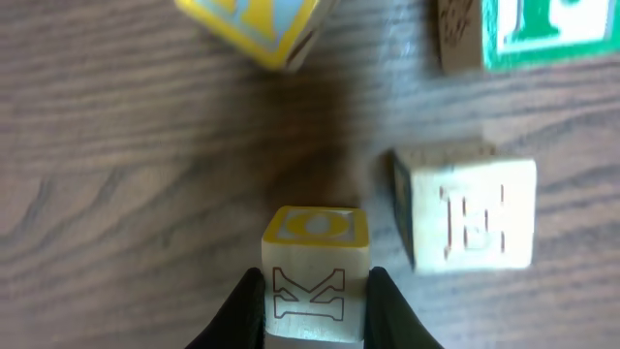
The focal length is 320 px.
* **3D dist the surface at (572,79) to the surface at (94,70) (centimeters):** 15.7
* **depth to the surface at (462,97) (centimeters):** 10.0
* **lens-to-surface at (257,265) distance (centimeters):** 12.5
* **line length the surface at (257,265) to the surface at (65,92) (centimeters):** 9.5
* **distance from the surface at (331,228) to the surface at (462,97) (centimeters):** 5.9
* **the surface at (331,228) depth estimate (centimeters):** 9.3
